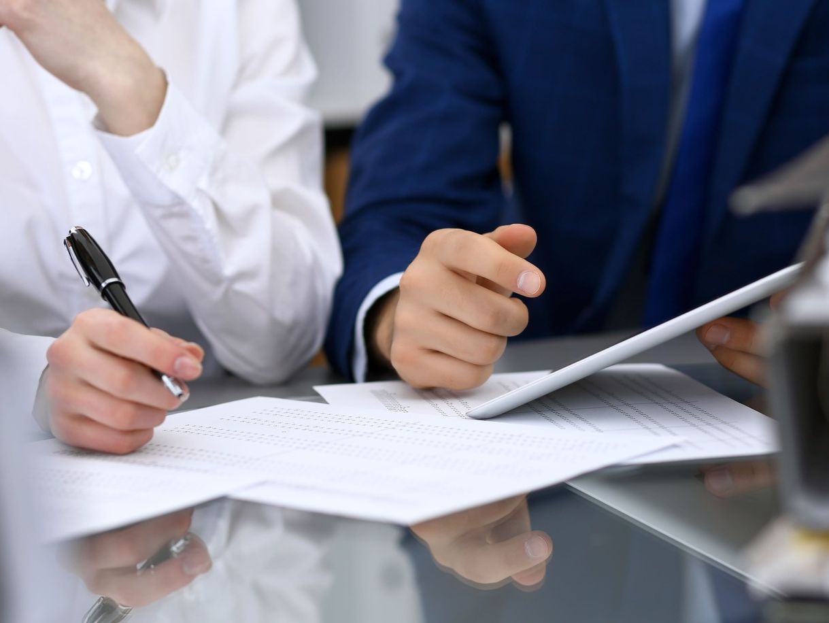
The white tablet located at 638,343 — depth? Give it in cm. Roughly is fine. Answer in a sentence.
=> Along the camera's viewing axis, the white tablet located at 638,343 is 78cm out.
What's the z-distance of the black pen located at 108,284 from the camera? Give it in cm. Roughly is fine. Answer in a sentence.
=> From the viewpoint of this photo, the black pen located at 108,284 is 85cm away.
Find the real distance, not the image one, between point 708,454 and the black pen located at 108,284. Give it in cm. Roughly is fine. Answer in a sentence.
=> The straight-line distance between point 708,454 and the black pen located at 108,284 is 39cm.
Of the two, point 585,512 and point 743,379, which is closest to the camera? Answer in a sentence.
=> From the camera's viewpoint, the closer of point 585,512 and point 743,379 is point 585,512.
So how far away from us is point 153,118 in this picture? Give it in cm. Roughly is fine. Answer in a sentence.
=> The depth of point 153,118 is 110cm.
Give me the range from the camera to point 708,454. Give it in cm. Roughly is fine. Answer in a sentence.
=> The photo places point 708,454 at a depth of 76cm.
